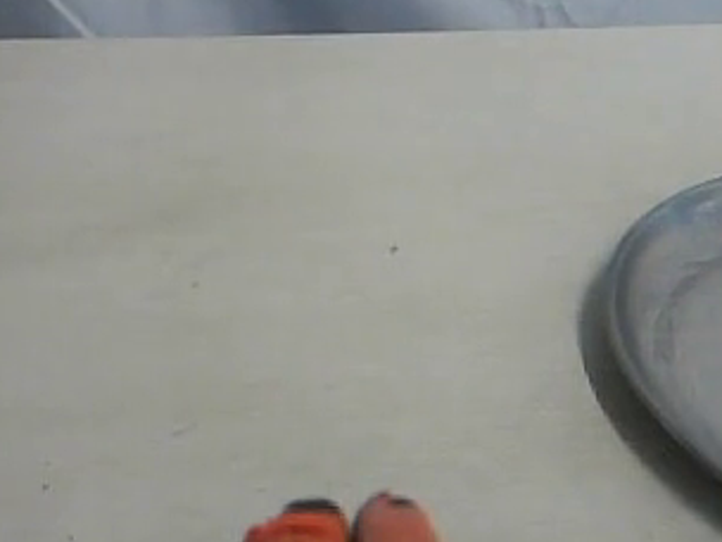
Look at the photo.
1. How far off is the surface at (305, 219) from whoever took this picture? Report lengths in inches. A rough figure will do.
20
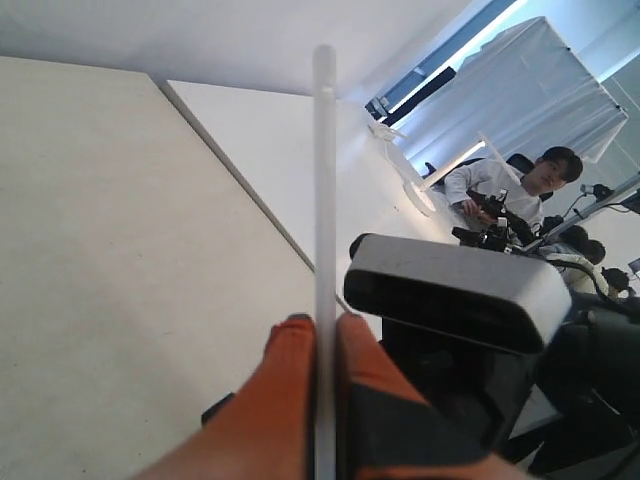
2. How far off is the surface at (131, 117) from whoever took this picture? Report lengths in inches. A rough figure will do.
26
